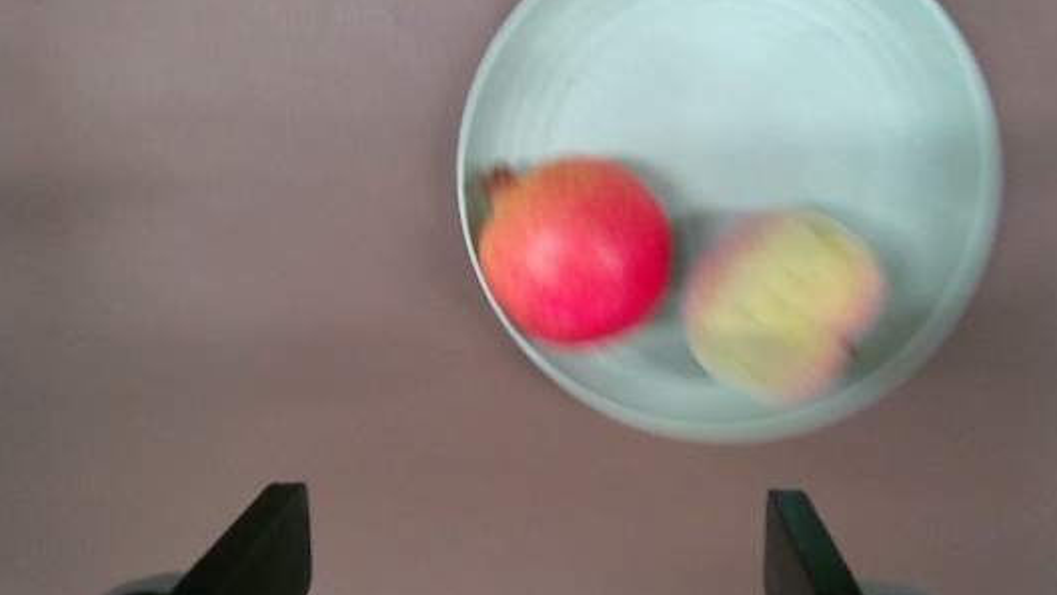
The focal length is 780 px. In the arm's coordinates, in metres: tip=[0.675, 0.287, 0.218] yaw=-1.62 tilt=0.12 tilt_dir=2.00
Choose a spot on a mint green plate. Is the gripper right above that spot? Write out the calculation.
Mint green plate: pixel (747, 57)
Spot straight below the gripper: (603, 311)
Offset right in the image ≈ 0.060 m
Offset up in the image ≈ 0.099 m
Image right, in the arm's axes = (cos(yaw), sin(yaw)) = (cos(-1.62), sin(-1.62)) = (-0.049, -0.999)
Image up, in the arm's axes = (-sin(yaw), cos(yaw)) = (0.999, -0.049)
Move = offset right × image right + offset up × image up = 0.060 × (-0.049, -0.999) + 0.099 × (0.999, -0.049) = (0.096, -0.065) m
Target = tip + move = (0.675, 0.287) + (0.096, -0.065) = (0.771, 0.222) m
Distance to move = √(0.096² + (-0.065)²) = 0.116 m
Lined up (within 0.02 m)? 0.116 ≥ 0.02, so no
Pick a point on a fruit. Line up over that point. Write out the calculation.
Fruit: pixel (575, 239)
Spot straight below the gripper: (603, 311)
Offset right in the image ≈ -0.009 m
Offset up in the image ≈ 0.030 m
Image right, in the arm's axes = (cos(yaw), sin(yaw)) = (cos(-1.62), sin(-1.62)) = (-0.049, -0.999)
Image up, in the arm's axes = (-sin(yaw), cos(yaw)) = (0.999, -0.049)
Move = offset right × image right + offset up × image up = -0.009 × (-0.049, -0.999) + 0.030 × (0.999, -0.049) = (0.030, 0.008) m
Target = tip + move = (0.675, 0.287) + (0.030, 0.008) = (0.705, 0.295) m
Distance to move = √(0.030² + 0.008²) = 0.031 m
Lined up before the move (within 0.02 m)? 0.031 ≥ 0.02, so no
